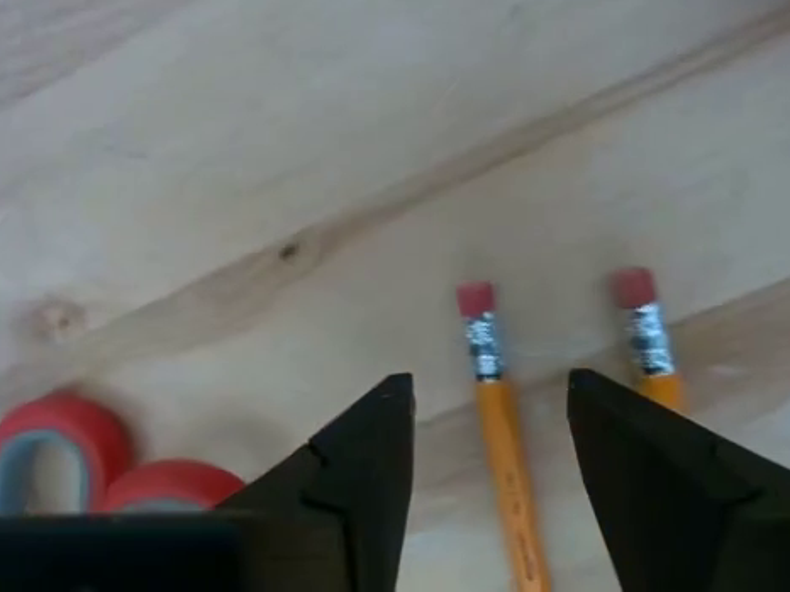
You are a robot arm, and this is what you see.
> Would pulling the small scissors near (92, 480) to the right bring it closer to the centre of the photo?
Yes
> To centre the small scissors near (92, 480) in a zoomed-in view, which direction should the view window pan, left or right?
Left
